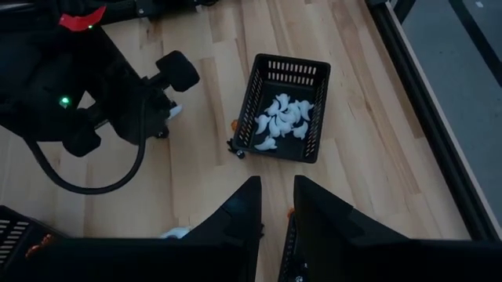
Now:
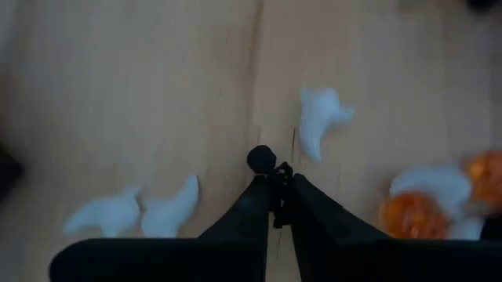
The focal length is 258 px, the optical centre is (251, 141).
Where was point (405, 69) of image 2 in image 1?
[221, 185]
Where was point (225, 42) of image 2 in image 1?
[161, 192]
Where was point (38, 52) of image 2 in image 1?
[98, 212]
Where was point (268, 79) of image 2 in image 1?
[177, 201]
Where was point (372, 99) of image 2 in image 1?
[212, 199]
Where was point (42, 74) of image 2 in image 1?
[101, 219]
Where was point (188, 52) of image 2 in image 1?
[149, 198]
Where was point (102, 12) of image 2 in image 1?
[117, 191]
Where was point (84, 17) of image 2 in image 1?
[111, 195]
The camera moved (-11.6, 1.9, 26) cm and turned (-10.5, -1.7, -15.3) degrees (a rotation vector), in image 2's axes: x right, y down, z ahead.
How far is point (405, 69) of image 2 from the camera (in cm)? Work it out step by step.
Match in image 1: (221, 185)
Lens distortion: small
Without the rotation = (221, 185) rotated by (10.5, 1.7, 15.3) degrees = (225, 129)
Shift in x = 225 - 405 = -180 px
Pixels from centre = 225 - 251 = -26 px
Depth = (focal length · move right - pixels from centre · move ahead) / shift = (258 · (-11.6) - (-26) · 26) / (-180) = (-2992.8 - (-676)) / (-180) = -2316.8 / (-180) = 12.9 cm
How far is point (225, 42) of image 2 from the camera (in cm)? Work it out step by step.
Match in image 1: (161, 192)
Lens distortion: small
Without the rotation = (161, 192) rotated by (10.5, 1.7, 15.3) degrees = (167, 120)
Shift in y = 120 - 42 = 78 px
Pixels from centre = 120 - 141 = -21 px
Depth = (focal length · move down - pixels from centre · move ahead) / shift = (258 · 1.9 - (-21) · 26) / 78 = (490.2 - (-546)) / 78 = 1036.2 / 78 = 13.3 cm
